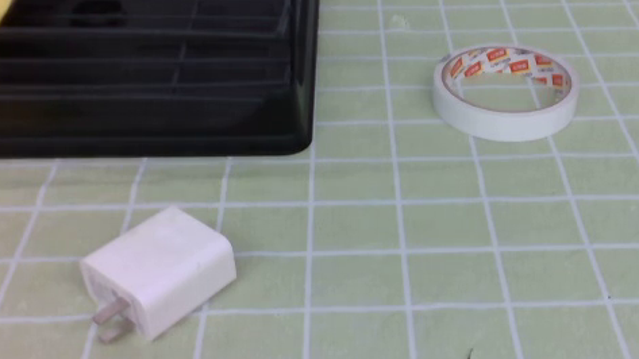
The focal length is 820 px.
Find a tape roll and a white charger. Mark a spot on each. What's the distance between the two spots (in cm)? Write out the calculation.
Tape roll: at (472, 119), depth ≈ 50.0 cm
White charger: at (172, 262), depth ≈ 37.2 cm
Gap across the image ≈ 16.9 cm
Depth gap = 50.0 − 37.2 = 12.8 cm
Straight-line distance = √(gap across the image² + depth gap²) = √(16.9² + 12.8²) = 21.2 cm
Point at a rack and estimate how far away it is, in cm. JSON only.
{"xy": [160, 33], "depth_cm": 46.8}
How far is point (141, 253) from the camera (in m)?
0.38
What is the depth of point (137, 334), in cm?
37.3
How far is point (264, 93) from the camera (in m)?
0.46
